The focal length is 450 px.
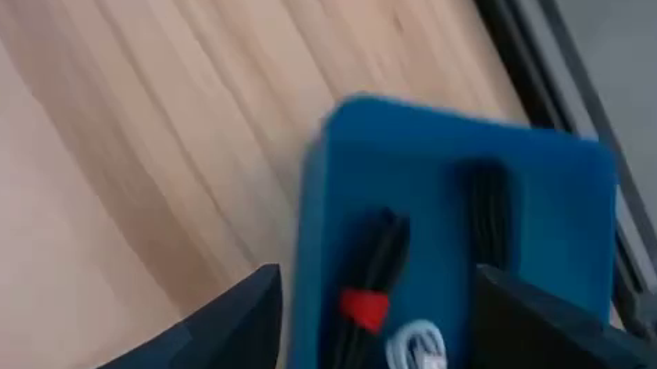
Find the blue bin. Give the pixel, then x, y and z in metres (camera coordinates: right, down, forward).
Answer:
[545,215], at (0.146, 0.021, 0.299)

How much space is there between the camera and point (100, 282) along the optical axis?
23.3 cm

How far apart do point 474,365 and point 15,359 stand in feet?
0.848

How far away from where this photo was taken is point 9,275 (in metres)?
0.220

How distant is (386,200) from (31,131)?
0.199m

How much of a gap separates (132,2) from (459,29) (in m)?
0.209

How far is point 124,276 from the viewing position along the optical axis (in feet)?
0.776

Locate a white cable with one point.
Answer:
(424, 366)

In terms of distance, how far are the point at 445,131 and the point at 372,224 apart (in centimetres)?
7.2

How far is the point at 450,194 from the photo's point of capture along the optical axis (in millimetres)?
303

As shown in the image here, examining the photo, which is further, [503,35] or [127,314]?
[503,35]

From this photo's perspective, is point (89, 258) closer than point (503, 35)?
Yes

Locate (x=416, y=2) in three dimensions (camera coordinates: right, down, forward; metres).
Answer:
(0.060, -0.123, 0.308)

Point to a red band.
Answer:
[368, 297]

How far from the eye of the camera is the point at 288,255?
0.872 feet

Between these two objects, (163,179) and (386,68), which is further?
(386,68)

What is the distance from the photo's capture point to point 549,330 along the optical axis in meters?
0.075

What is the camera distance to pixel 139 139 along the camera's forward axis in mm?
245

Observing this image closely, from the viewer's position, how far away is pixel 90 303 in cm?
23.1

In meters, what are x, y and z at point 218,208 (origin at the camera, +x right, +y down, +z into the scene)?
(-0.061, 0.014, 0.255)
